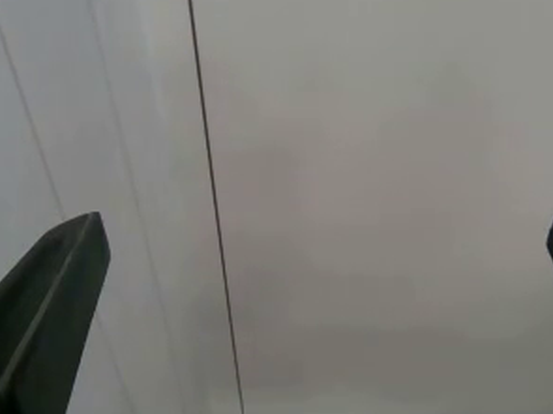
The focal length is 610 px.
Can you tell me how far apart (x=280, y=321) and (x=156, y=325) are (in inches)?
7.07

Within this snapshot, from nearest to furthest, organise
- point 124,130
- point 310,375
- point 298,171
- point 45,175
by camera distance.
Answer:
point 45,175
point 124,130
point 298,171
point 310,375

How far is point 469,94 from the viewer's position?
45.2 cm

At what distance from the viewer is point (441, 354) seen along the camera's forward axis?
0.651 metres

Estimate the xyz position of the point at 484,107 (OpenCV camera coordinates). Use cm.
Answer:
(15.5, -7.3, 45.9)

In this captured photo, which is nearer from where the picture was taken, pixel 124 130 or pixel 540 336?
pixel 124 130

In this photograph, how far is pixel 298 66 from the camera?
43.5 centimetres

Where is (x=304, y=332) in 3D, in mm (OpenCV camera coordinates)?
(29, 129, 619)

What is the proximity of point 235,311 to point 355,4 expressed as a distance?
31.4 cm

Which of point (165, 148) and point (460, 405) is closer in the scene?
point (165, 148)

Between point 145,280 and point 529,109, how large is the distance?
1.012 feet

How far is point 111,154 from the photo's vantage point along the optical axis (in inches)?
13.78

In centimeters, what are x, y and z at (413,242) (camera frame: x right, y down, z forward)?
(12.2, 3.2, 54.3)

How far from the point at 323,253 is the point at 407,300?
0.107 m

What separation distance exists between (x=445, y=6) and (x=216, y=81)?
0.530 ft

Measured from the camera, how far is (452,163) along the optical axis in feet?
1.610

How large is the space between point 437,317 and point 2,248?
467 millimetres

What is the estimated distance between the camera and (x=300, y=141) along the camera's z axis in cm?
47.4

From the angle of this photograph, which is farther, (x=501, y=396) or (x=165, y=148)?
(x=501, y=396)

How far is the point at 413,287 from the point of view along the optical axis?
1.905 feet

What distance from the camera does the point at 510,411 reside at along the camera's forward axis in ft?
2.373

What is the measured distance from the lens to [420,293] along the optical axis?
58.7 centimetres

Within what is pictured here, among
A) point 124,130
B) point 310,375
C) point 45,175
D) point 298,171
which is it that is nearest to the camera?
point 45,175
